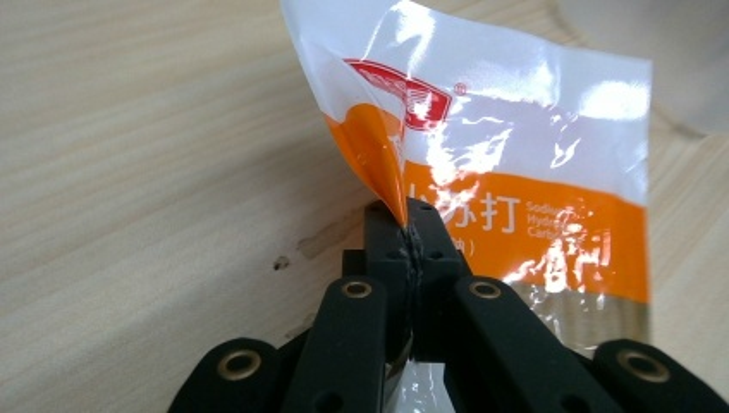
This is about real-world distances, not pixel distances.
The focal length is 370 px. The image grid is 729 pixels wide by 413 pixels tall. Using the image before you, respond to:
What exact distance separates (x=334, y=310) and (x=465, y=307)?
0.024 m

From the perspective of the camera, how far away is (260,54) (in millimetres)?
176

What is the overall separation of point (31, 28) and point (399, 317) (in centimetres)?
19.2

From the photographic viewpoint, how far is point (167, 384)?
0.112m

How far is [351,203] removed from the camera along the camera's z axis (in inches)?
6.02

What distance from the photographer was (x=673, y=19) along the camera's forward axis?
0.839 ft

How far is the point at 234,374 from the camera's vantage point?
5.4cm

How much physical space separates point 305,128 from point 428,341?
110mm

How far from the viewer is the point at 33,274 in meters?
0.117

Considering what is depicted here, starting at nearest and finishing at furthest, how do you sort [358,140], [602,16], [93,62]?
1. [358,140]
2. [93,62]
3. [602,16]

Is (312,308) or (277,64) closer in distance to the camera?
(312,308)

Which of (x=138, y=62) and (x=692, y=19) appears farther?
(x=692, y=19)

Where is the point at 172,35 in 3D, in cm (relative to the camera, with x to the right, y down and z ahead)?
(-8.8, -7.9, 17.0)

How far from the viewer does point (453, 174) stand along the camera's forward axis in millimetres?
123

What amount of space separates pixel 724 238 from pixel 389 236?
205 mm

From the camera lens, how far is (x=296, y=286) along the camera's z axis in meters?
0.133

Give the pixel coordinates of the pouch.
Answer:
(518, 164)

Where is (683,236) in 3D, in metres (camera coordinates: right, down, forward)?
(0.159, 0.015, 0.185)
